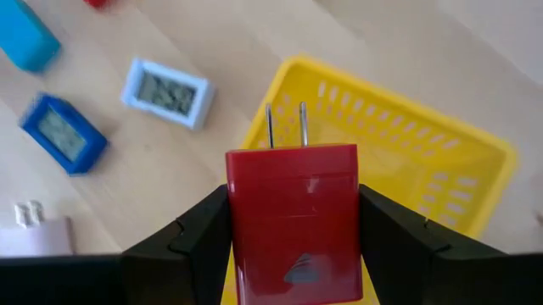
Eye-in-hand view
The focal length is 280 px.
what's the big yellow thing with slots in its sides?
It's a yellow plastic basket or tray.
Say whether the spot at (398, 274) sits closer to the lens than the spot at (388, 191) does.
yes
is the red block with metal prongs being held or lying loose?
It's being held between the black gripper fingers.
distance camera the red plug block at (293, 222)
approx. 92 millimeters
Depth reading at the yellow tray at (425, 161)?
approx. 175 millimeters
Give me the range from the camera to the spot at (465, 64).
approx. 173 millimeters
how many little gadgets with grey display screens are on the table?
Two
